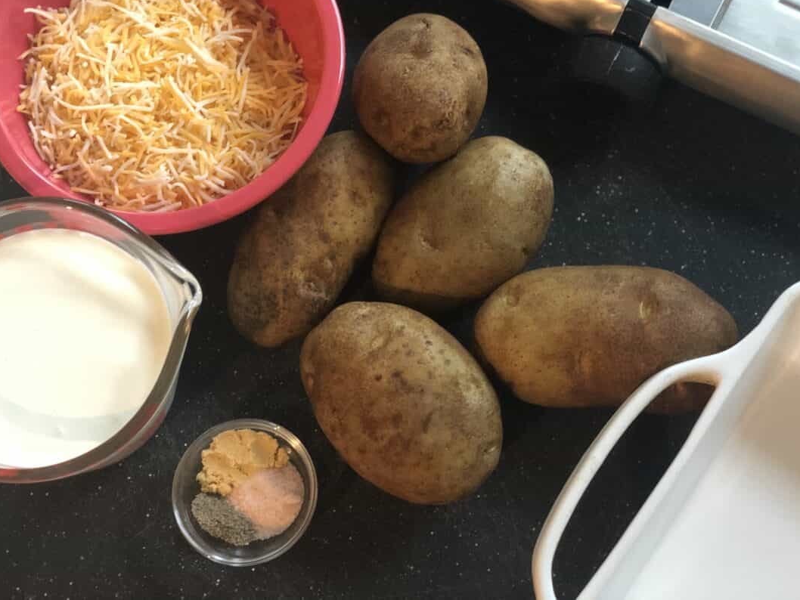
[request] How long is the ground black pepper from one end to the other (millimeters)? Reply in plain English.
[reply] It measures roughly 38 mm.
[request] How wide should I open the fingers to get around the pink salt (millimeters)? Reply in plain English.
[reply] Something like 35 mm.
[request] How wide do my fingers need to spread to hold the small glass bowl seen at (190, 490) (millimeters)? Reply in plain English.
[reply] About 75 mm.
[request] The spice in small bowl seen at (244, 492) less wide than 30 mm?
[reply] no
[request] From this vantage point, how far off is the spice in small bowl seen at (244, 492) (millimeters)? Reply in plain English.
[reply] The camera is 645 mm from the spice in small bowl seen at (244, 492).
